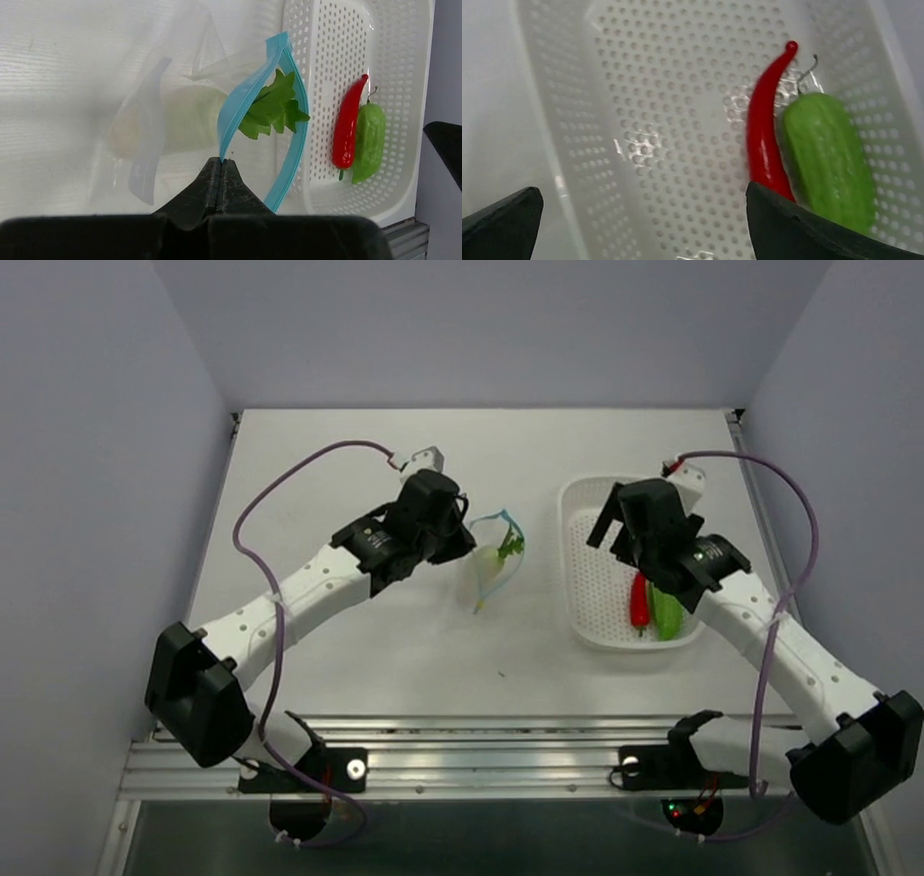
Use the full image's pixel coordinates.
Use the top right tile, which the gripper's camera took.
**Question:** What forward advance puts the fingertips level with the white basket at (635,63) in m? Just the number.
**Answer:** 0.191

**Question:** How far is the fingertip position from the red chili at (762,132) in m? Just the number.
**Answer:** 0.165

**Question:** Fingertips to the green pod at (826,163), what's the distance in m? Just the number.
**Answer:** 0.166

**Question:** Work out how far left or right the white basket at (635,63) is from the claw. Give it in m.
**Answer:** 0.012 to the left

